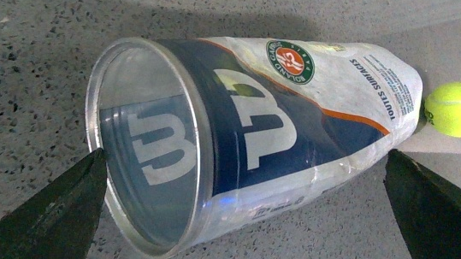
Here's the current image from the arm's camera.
is the green-and-red round emblem at x=289, y=61 left of the jaws no
i need the depth for the green-and-red round emblem at x=289, y=61 around 17.2 centimeters
